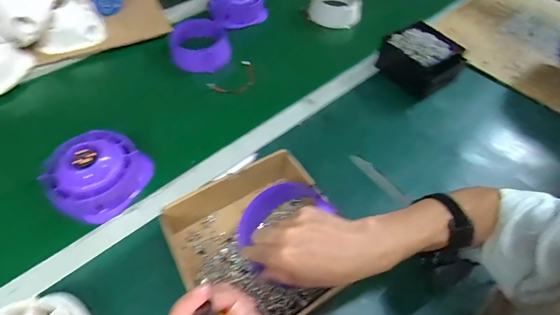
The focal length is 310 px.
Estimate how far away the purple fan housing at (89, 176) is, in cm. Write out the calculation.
Edges: (129, 137), (60, 211)
Real span ≈ 16.1 cm
Span in the image = √((129 − 60)² + (211 − 137)²) = 101 px
Depth = focal length × real span ÷ span in the image = 310 × 16.1 ÷ 101 = 49.4 cm
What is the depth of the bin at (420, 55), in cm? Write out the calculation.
Edges: (386, 35), (450, 82)
Real span ≈ 16.8 cm
Span in the image = √((450 − 386)² + (82 − 35)²) = 79 px
Depth = focal length × real span ÷ span in the image = 310 × 16.8 ÷ 79 = 65.9 cm
